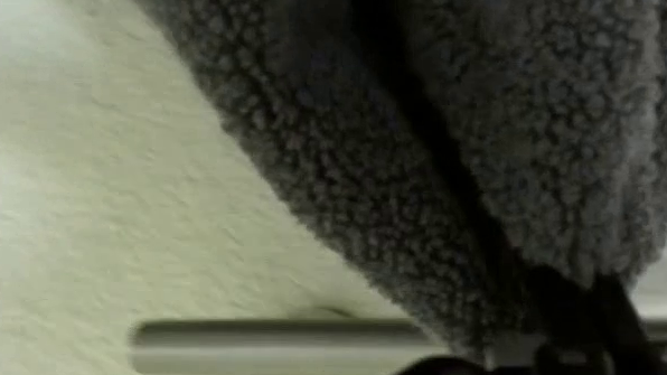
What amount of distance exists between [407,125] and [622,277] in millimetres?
52

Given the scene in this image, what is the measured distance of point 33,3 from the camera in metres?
0.492

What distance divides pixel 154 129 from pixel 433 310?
289mm

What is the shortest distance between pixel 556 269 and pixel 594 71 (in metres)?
0.038

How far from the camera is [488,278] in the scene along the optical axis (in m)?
0.161

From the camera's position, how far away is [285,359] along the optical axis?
30.8 centimetres

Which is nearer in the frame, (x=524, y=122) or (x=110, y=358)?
(x=524, y=122)

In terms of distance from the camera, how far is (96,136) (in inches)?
17.39

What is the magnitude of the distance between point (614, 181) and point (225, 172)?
262mm

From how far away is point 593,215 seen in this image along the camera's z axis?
151mm

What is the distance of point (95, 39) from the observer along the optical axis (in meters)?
0.464

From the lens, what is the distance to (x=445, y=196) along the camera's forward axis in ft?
0.521

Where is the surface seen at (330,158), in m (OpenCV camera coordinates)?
(0.000, -0.006, 0.159)

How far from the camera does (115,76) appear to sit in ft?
1.477

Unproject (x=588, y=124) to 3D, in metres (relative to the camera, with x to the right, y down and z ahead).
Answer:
(0.047, -0.012, 0.148)

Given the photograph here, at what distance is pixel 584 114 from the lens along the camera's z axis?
14.8 cm

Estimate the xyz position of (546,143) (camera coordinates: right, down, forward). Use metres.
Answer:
(0.040, -0.008, 0.150)

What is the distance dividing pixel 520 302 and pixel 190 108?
281mm

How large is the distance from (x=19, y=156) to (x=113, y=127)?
0.190 ft

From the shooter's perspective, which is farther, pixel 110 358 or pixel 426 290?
pixel 110 358

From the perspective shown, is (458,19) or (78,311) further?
(78,311)
